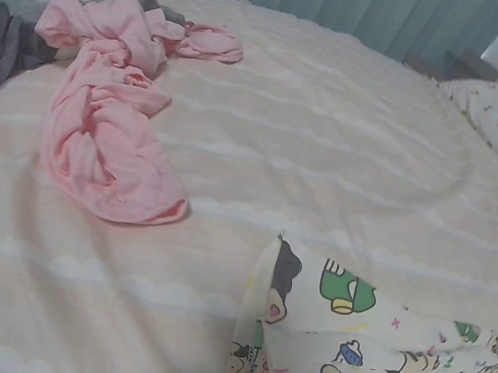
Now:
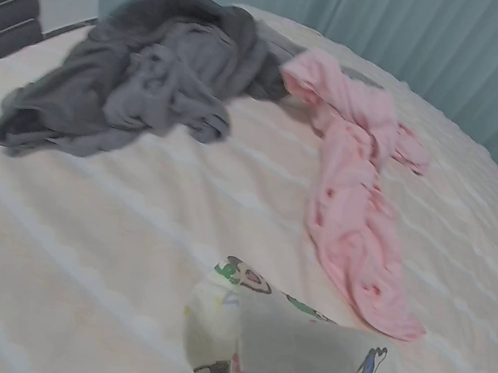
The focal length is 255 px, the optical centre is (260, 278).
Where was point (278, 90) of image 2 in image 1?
[47, 51]
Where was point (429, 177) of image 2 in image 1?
[246, 62]
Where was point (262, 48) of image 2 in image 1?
[16, 23]
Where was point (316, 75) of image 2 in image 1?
[56, 18]
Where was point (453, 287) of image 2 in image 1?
[269, 149]
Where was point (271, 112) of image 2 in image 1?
[43, 73]
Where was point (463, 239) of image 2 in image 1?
[293, 104]
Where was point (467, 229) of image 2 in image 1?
[301, 95]
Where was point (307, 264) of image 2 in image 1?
[36, 189]
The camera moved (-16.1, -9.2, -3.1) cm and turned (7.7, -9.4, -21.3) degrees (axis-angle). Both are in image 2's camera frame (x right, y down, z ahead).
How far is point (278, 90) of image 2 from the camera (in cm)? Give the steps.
Match in image 1: (47, 51)
Lens distortion: too large to triangulate
Depth by eye ~ 33.1 cm
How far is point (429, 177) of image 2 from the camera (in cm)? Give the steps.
Match in image 1: (246, 62)
Lens distortion: too large to triangulate
Depth by eye ~ 41.1 cm
